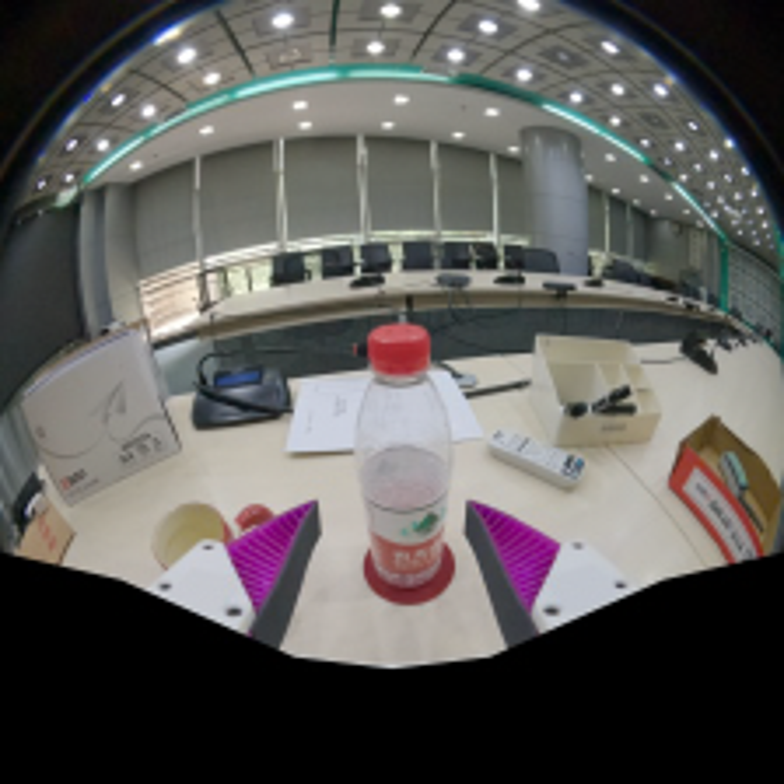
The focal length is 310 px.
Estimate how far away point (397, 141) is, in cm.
398.4
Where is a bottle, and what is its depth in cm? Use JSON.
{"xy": [404, 460], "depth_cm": 16.7}
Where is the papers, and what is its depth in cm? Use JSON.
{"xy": [323, 411], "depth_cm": 50.2}
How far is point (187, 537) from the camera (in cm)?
18.4
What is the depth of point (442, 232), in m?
5.010
